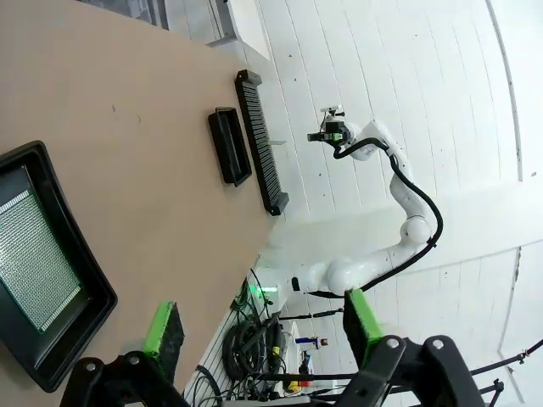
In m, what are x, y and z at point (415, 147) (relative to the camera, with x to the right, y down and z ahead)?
(1.016, -0.425, 1.960)

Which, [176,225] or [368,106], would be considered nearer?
[176,225]

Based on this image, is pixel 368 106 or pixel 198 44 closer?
pixel 198 44

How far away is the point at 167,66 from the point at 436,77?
1947 mm

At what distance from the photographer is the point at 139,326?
35.8cm

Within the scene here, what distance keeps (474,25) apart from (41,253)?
2.537 meters

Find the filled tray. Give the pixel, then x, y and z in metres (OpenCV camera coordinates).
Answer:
(93,287), at (-0.190, 0.086, 0.286)

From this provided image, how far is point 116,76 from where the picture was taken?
1.247ft

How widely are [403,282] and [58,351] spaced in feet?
7.883

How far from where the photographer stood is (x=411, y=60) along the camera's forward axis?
179.6 centimetres

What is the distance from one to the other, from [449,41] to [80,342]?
240.9 cm

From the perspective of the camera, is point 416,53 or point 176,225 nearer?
point 176,225

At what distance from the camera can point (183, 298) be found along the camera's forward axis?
1.556ft

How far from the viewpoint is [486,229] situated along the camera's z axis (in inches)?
72.20

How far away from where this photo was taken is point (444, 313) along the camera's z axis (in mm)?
2191

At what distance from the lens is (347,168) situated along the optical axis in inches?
82.81

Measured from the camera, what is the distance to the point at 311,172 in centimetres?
217.7

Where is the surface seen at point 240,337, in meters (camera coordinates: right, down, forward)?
(-0.093, 0.407, 0.906)
